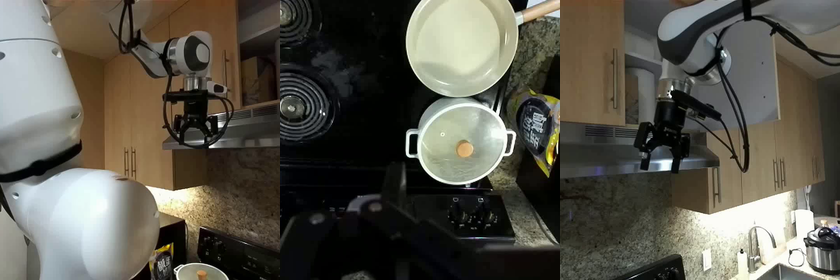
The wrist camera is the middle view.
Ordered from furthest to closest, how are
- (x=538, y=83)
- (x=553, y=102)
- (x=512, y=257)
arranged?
1. (x=538, y=83)
2. (x=553, y=102)
3. (x=512, y=257)

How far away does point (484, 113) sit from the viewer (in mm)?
854

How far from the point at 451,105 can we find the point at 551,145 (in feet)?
0.880

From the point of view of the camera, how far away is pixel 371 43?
0.846m

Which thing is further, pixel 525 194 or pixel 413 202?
pixel 525 194

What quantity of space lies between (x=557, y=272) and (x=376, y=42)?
0.826 metres

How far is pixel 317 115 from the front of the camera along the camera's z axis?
0.900m

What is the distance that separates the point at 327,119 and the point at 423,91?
0.272 metres

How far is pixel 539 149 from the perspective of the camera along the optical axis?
2.784ft

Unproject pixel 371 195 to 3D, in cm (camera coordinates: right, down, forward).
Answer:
(-12.9, 14.8, 88.2)

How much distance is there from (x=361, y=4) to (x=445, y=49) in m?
0.233

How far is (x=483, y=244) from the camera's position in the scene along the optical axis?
82.9 centimetres

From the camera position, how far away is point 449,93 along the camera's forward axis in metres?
0.866

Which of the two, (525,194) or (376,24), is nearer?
(376,24)

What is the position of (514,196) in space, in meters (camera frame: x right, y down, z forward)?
(0.329, 0.196, 1.122)

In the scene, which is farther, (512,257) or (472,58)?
(472,58)

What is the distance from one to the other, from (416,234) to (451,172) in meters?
0.819

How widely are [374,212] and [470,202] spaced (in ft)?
2.708

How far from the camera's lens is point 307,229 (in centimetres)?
10.2

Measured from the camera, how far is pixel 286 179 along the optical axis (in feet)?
2.971

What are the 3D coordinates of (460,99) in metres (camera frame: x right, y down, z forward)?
(0.108, -0.107, 0.869)

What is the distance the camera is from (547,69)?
0.981 meters

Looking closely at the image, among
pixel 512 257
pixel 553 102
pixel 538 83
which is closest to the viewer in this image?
pixel 512 257
